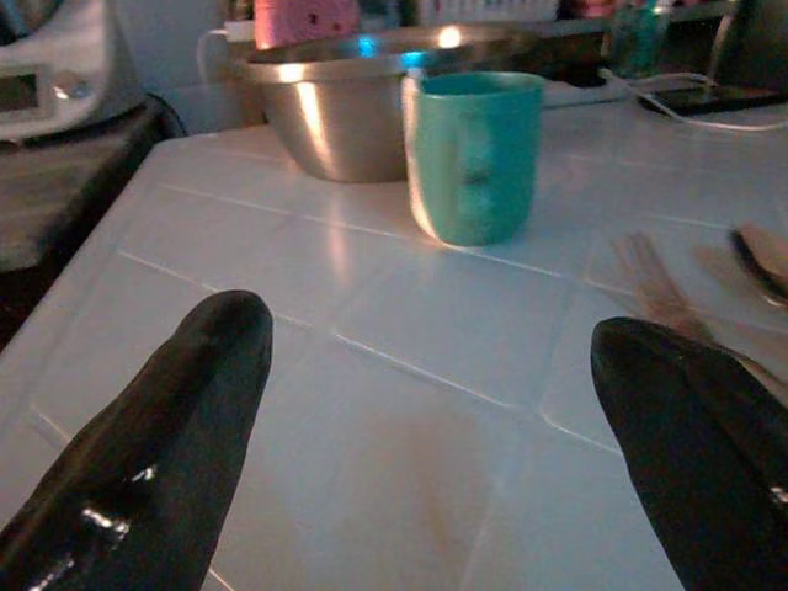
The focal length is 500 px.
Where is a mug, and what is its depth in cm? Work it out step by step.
Location: (475, 154)
Opposite edges: (406, 159), (537, 159)
Apparent size = 537 − 406 = 131 px
True size ≈ 7.3 cm
Distance from the camera = focal length × true size / apparent size = 500 × 7.3 / 131 = 27.9 cm
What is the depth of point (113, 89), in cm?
68.4
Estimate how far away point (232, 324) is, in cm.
8.4
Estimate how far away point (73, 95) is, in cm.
64.9
